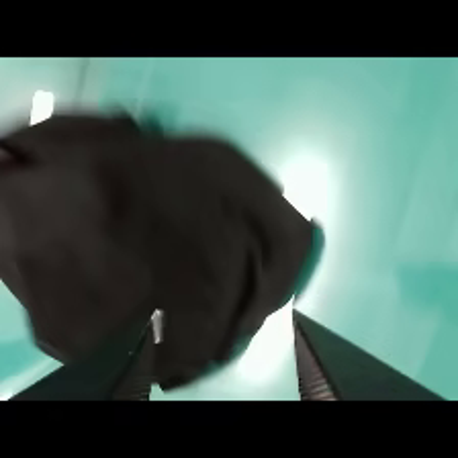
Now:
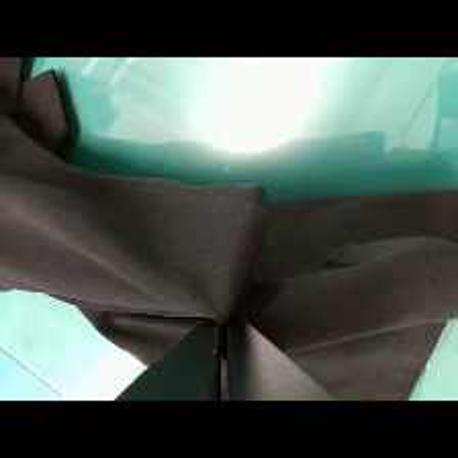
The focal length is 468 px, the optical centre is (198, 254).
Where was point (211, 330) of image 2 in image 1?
on the gripper
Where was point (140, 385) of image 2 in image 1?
on the gripper
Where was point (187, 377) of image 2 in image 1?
on the gripper
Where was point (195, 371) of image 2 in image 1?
on the gripper
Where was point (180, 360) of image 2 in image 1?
on the gripper
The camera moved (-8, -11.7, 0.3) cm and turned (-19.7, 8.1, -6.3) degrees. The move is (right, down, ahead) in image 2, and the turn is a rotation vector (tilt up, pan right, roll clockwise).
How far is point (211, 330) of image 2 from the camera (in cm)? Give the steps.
Match in image 1: it moves with the camera, so can't triangulate
Depth by eye ≈ 14.6 cm
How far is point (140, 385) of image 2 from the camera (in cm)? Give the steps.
Match in image 1: it moves with the camera, so can't triangulate
Depth by eye ≈ 11.0 cm
